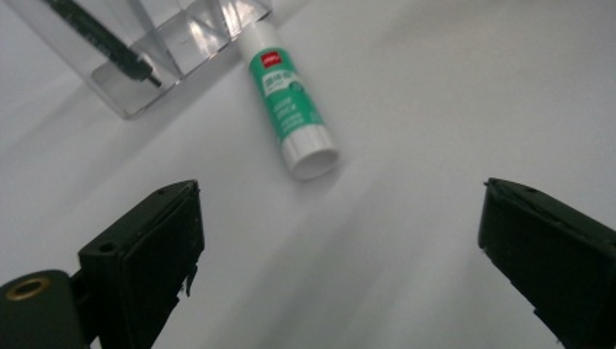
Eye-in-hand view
The span of the glue stick from edge to edge is 0.02 meters.
When the glue stick and the organizer are compared by camera distance, the farther is the organizer.
